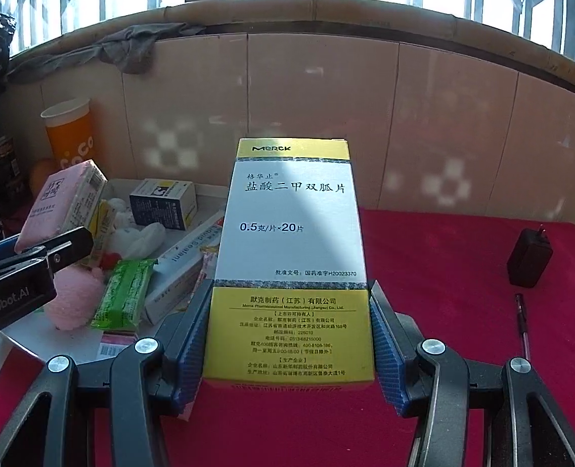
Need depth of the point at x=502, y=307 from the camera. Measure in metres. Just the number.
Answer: 0.294
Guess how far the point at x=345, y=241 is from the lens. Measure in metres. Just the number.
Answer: 0.115
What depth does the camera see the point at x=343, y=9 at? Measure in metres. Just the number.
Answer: 0.337
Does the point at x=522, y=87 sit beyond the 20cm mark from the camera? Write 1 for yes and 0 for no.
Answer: 1
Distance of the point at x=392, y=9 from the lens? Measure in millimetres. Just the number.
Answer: 331
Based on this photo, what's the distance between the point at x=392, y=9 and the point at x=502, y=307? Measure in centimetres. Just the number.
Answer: 41.2
